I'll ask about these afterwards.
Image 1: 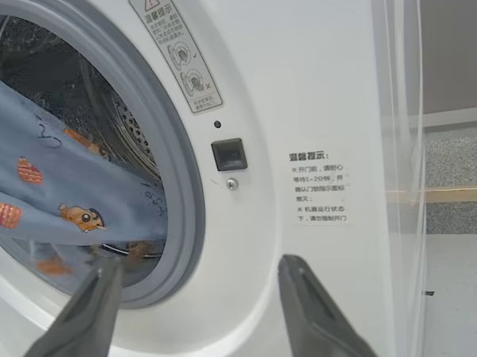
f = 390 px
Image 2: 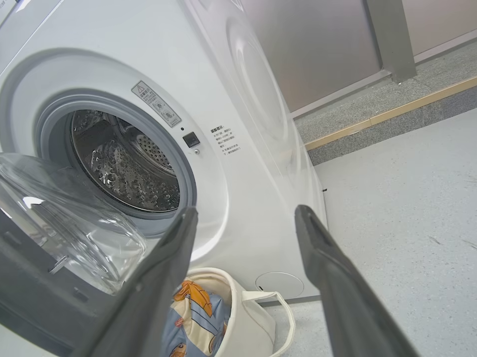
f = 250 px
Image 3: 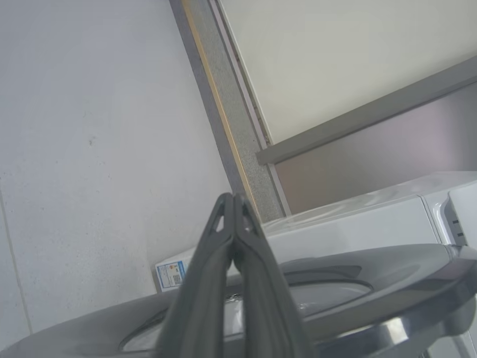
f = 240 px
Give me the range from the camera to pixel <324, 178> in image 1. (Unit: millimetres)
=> about 238 millimeters
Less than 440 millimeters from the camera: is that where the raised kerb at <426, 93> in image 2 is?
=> no
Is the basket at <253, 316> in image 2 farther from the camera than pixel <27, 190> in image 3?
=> no
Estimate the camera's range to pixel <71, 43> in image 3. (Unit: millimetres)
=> about 861 millimeters
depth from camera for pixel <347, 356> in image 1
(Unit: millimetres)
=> about 72 millimeters
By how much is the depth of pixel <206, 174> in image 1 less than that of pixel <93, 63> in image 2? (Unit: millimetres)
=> 79 millimeters
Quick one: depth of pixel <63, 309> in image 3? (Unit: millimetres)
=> about 588 millimeters
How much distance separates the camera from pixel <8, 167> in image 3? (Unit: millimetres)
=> about 583 millimeters
